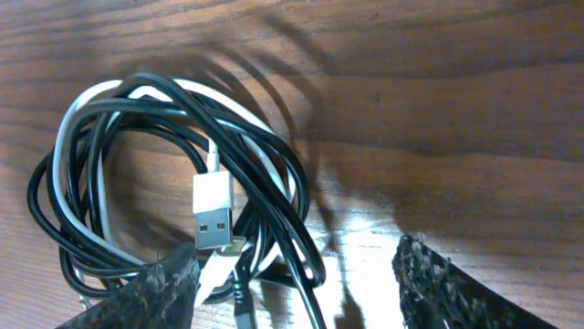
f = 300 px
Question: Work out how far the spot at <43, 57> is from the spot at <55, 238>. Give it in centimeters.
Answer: 10.1 centimeters.

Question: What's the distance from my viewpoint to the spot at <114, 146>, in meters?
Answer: 0.154 meters.

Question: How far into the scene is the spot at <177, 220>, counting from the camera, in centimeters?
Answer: 14.6 centimeters.

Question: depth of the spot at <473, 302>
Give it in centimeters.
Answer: 6.1 centimeters.

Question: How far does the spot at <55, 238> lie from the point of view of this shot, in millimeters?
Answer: 142 millimeters.

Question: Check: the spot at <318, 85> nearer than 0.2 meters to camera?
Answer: Yep.

